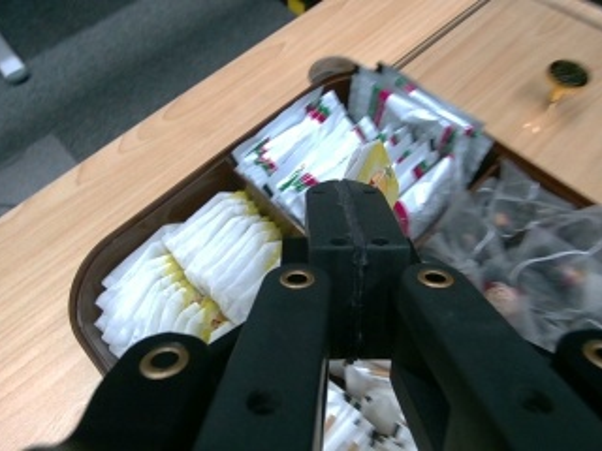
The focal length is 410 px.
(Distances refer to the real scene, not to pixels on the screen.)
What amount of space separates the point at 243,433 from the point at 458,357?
0.102 feet

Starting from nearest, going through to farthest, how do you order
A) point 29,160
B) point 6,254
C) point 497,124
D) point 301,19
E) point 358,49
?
1. point 6,254
2. point 497,124
3. point 358,49
4. point 301,19
5. point 29,160

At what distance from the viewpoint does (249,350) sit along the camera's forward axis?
0.060m

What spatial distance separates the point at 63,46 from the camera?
145.5 cm

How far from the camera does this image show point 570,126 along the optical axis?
330 millimetres

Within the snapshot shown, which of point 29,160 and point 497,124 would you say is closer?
point 497,124

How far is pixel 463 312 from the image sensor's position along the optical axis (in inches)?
2.68

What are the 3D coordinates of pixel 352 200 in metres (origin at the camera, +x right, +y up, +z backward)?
(0.016, 0.008, -0.123)

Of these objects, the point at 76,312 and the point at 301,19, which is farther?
the point at 301,19

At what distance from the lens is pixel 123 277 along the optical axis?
0.800ft

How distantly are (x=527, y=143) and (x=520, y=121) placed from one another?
0.95 inches

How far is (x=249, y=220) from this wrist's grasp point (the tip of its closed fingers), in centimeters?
15.8

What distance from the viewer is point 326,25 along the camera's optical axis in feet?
1.343

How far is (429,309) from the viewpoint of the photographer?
6.9cm

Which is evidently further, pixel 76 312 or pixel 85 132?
pixel 85 132

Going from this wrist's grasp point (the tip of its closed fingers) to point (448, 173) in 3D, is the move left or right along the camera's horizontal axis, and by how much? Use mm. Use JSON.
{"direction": "right", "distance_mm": 75}

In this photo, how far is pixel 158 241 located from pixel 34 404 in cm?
12.6

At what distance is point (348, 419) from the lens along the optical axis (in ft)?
0.644

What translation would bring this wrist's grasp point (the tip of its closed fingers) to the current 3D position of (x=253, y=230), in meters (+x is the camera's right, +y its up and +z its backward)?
(-0.043, -0.001, -0.147)

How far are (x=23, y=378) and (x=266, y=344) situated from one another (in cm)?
27.5

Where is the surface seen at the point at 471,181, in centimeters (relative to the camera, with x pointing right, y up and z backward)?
(11.1, 2.9, -26.2)

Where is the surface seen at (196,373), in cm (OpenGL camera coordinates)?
(-1.5, -2.1, -5.9)

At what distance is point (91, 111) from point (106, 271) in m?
1.244

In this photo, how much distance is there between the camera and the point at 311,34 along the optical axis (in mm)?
404

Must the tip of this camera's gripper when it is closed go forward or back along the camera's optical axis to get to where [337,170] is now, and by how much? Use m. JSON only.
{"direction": "forward", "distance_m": 0.145}

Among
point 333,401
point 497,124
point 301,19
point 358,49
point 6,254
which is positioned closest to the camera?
point 333,401

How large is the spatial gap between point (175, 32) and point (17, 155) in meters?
0.662
